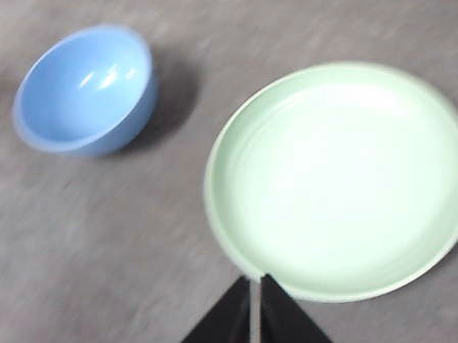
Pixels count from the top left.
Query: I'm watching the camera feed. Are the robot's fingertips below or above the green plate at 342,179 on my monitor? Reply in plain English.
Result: The robot's fingertips appear below the green plate at 342,179 in the picture.
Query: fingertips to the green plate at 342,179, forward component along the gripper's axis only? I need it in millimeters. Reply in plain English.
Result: Projected onto the approach axis, the distance from the fingertips to the green plate at 342,179 comes to 240 mm.
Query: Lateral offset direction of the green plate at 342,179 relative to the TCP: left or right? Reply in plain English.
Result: The lateral correction needed for the green plate at 342,179 is to the right.
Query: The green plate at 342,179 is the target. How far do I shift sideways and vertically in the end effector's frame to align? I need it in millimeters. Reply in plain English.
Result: The alignment correction needed for the green plate at 342,179 in the gripper's frame is 71 mm right and 61 mm down.
